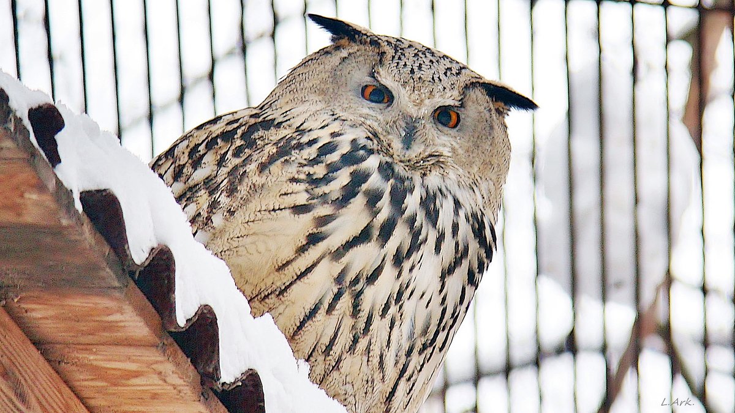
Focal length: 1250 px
depth reading for the vertical metal bar seen at (667, 276) (m) = 1.5
